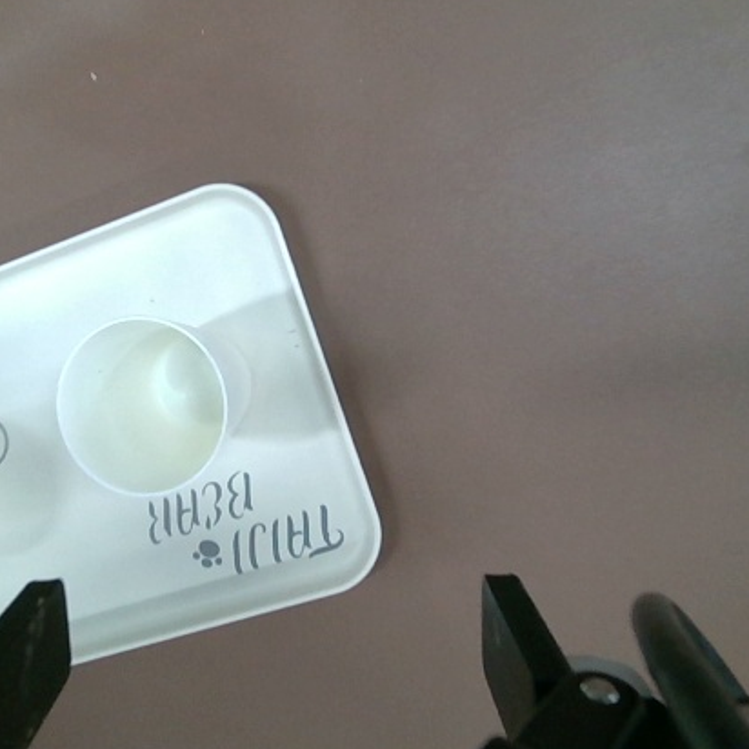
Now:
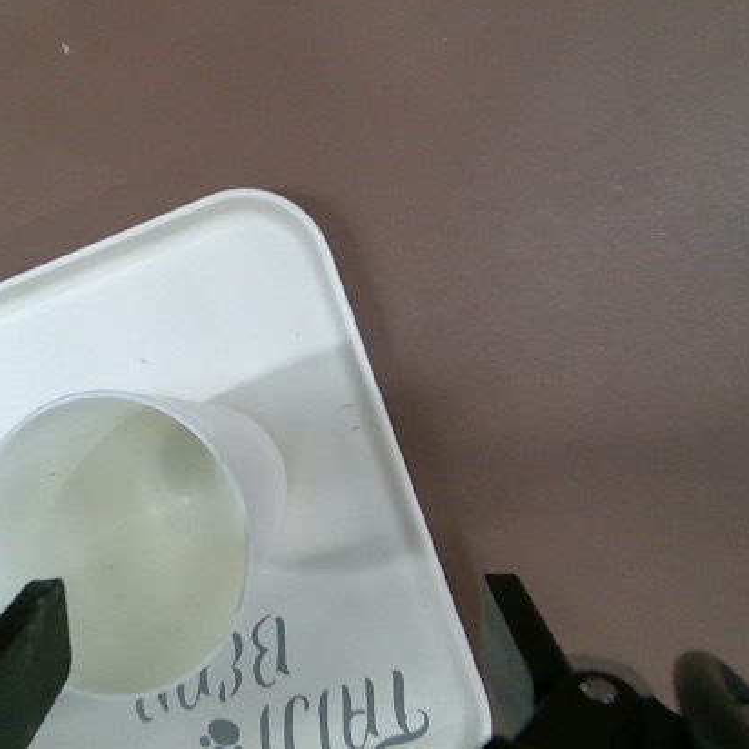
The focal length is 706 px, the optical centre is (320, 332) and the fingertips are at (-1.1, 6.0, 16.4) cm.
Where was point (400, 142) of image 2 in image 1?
[329, 152]
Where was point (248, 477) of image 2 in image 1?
[228, 377]
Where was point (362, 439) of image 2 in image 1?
[301, 353]
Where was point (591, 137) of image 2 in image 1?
[456, 151]
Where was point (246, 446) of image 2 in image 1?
[227, 356]
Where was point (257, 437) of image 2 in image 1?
[232, 351]
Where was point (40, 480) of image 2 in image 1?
[93, 376]
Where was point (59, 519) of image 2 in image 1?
[105, 400]
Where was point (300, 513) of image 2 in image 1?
[260, 402]
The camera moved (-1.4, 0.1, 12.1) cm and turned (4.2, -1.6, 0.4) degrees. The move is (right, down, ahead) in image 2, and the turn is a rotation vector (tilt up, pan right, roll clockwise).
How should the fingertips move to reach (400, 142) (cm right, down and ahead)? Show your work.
Match in image 1: (329, 152)
Lens distortion: small
With the camera's turn undone = (329, 152) rotated by (-4.2, 1.6, -0.4) degrees = (347, 206)
Parallax in y = 206 − 142 = 64 px
Pixels from centre = 206 − 332 = -126 px
Depth = (focal length × move down − pixels from centre × move ahead) / parallax = (706 × 0.1 − (-126) × 12.1) / 64 = (70.6 − (-1524.6)) / 64 = 1595.2 / 64 = 24.9 cm
Right of the camera = (x − centre x) × depth / focal length = (400 − 320) × 24.9 / 706 = 2.8 cm
Down from the camera = (y − centre y) × depth / focal length = (142 − 332) × 24.9 / 706 = -6.7 cm
From the fingertips = (right, down, depth) − fingertips = (2.8, -6.7, 24.9) − (-1.1, 6.0, 16.4) = (3.9, -12.7, 8.5) cm
Between the fingers? no
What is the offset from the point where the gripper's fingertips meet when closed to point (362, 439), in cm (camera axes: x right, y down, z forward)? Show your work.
Match in image 1: (301, 353)
Lens distortion: small
With the camera's turn undone = (301, 353) rotated by (-4.2, 1.6, -0.4) degrees = (321, 405)
Parallax in x = 321 − 362 = -41 px
Pixels from centre = 321 − 320 = 1 px
Depth = (focal length × move right − pixels from centre × move ahead) / parallax = (706 × (-1.4) − 1 × 12.1) / (-41) = (-988.4 − 12.1) / (-41) = -1000.5 / (-41) = 24.4 cm
Right of the camera = (x − centre x) × depth / focal length = (362 − 320) × 24.4 / 706 = 1.5 cm
Down from the camera = (y − centre y) × depth / focal length = (439 − 332) × 24.4 / 706 = 3.7 cm
From the fingertips = (right, down, depth) − fingertips = (1.5, 3.7, 24.4) − (-1.1, 6.0, 16.4) = (2.6, -2.3, 8.0) cm
Between the fingers? no
